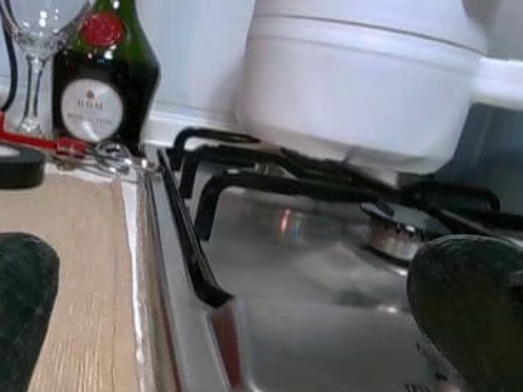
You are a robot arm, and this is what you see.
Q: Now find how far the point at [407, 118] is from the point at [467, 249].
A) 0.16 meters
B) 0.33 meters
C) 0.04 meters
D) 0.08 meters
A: B) 0.33 meters
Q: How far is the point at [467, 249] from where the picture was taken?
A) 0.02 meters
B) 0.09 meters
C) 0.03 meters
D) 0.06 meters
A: B) 0.09 meters
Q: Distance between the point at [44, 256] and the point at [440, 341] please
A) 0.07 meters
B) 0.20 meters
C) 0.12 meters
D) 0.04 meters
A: A) 0.07 meters
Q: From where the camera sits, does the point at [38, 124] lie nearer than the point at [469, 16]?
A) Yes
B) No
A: B) No
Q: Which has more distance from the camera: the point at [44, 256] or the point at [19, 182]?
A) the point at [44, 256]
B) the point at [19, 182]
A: B) the point at [19, 182]
